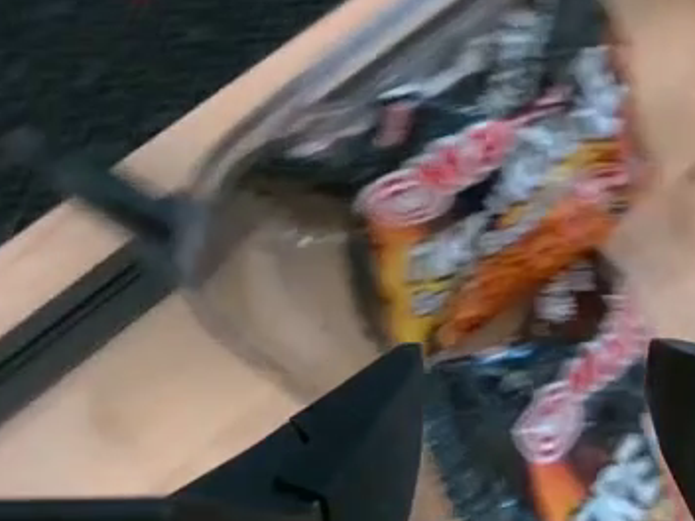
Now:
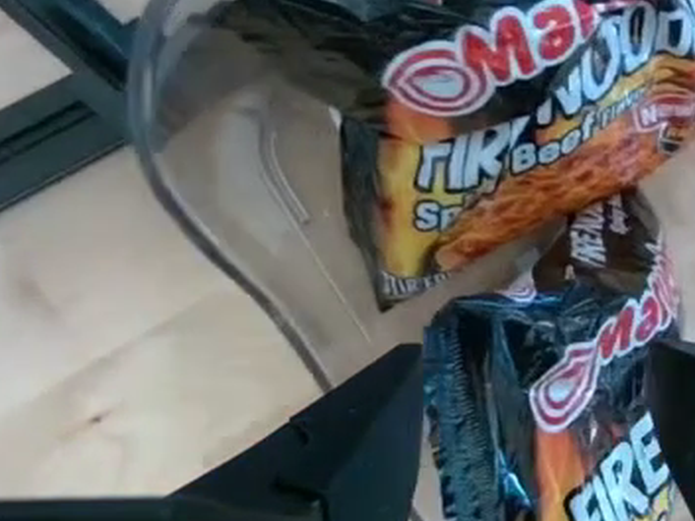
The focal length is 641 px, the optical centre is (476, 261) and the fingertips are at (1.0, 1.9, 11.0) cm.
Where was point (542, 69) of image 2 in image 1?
[487, 174]
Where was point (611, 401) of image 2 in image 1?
[593, 431]
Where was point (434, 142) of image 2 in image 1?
[412, 244]
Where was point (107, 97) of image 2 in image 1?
[155, 253]
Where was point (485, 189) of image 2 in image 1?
[465, 274]
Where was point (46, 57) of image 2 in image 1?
[105, 234]
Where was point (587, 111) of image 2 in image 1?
[535, 196]
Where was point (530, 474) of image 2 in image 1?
[529, 500]
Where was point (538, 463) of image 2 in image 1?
[535, 490]
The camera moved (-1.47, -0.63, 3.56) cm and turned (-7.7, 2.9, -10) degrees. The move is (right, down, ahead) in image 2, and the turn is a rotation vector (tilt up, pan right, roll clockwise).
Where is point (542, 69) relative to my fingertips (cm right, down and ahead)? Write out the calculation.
Match in image 1: (487, 174)
Lens distortion: small
With the camera's turn undone = (487, 174) rotated by (7.7, -2.9, 10) degrees = (478, 85)
Disparity in x = 478 - 542 = -64 px
Pixels from centre = 478 - 476 = 2 px
Depth = (focal length × move right - pixels from centre × move ahead) / disparity = (641 × (-1.47) - 2 × 3.56) / (-64) = (-942.27 - 7.12) / (-64) = -949.39 / (-64) = 14.8 cm
Right of the camera = (x - centre x) × depth / focal length = (542 - 476) × 14.8 / 641 = 1.5 cm
Down from the camera = (y - centre y) × depth / focal length = (69 - 261) × 14.8 / 641 = -4.4 cm
Offset = (right, down, depth) - fingertips = (1.5, -4.4, 14.8) - (1.0, 1.9, 11.0) = (0.5, -6.3, 3.8) cm
Would closing now pinch that exact spot? no
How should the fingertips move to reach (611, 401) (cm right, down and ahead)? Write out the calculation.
Match in image 1: (593, 431)
Lens distortion: small
With the camera's turn undone = (593, 431) rotated by (7.7, -2.9, 10) degrees = (534, 355)
Disparity in x = 534 - 611 = -77 px
Pixels from centre = 534 - 476 = 58 px
Depth = (focal length × move right - pixels from centre × move ahead) / disparity = (641 × (-1.47) - 58 × 3.56) / (-77) = (-942.27 - 206.48) / (-77) = -1148.75 / (-77) = 14.9 cm
Right of the camera = (x - centre x) × depth / focal length = (611 - 476) × 14.9 / 641 = 3.1 cm
Down from the camera = (y - centre y) × depth / focal length = (401 - 261) × 14.9 / 641 = 3.3 cm
Offset = (right, down, depth) - fingertips = (3.1, 3.3, 14.9) - (1.0, 1.9, 11.0) = (2.1, 1.4, 3.9) cm
Would closing now pinch that exact spot? no
